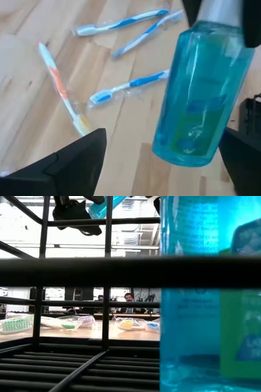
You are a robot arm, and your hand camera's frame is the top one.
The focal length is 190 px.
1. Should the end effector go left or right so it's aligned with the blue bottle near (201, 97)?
right
